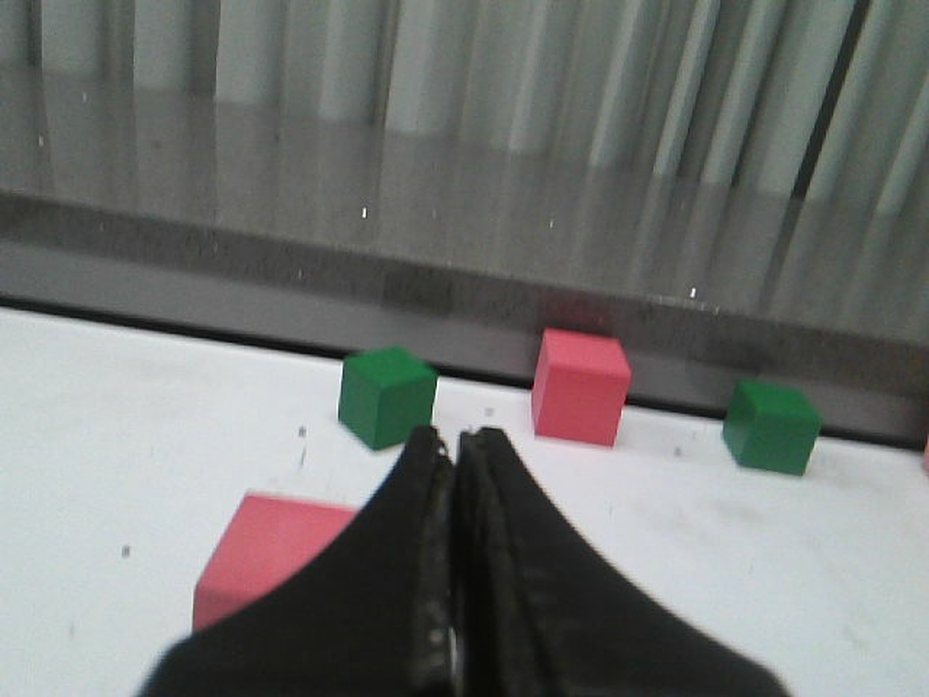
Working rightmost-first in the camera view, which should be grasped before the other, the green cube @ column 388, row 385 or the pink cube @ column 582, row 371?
The pink cube.
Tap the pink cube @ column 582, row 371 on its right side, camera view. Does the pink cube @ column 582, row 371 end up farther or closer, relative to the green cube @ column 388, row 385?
Closer.
